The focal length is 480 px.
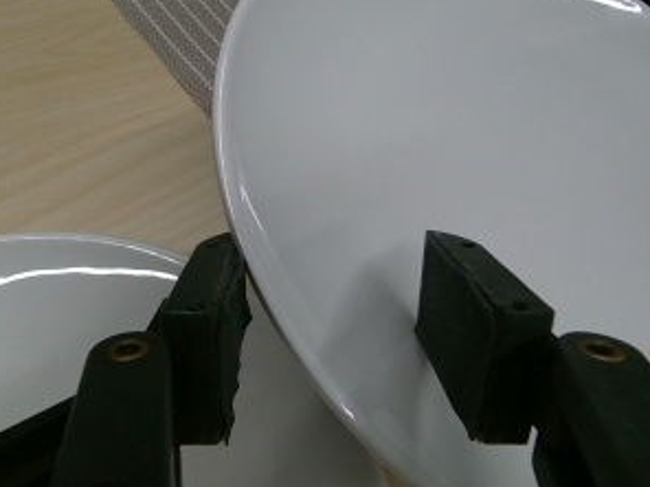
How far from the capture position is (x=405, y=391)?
8.8 cm

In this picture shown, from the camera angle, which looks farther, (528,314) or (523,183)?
(523,183)

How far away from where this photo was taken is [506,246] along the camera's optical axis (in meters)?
0.13

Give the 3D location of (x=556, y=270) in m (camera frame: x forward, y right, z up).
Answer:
(0.132, 0.062, -0.007)

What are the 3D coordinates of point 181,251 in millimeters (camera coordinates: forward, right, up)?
(196, -60, -3)

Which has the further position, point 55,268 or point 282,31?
point 55,268

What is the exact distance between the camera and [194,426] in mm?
74

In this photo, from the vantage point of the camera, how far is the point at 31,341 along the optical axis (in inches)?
6.10

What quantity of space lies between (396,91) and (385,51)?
0.01 m

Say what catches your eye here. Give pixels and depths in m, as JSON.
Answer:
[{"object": "held plate", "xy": [492, 150], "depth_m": 0.147}]

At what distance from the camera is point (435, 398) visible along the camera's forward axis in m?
0.09

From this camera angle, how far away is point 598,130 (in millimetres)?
172

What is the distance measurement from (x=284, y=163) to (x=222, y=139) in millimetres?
15

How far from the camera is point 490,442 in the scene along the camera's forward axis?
0.244ft

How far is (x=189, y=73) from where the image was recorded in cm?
25.2

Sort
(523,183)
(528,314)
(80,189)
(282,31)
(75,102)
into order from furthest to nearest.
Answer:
(75,102) > (80,189) > (523,183) > (282,31) > (528,314)

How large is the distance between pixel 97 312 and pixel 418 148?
122mm

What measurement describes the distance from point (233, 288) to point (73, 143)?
0.17m
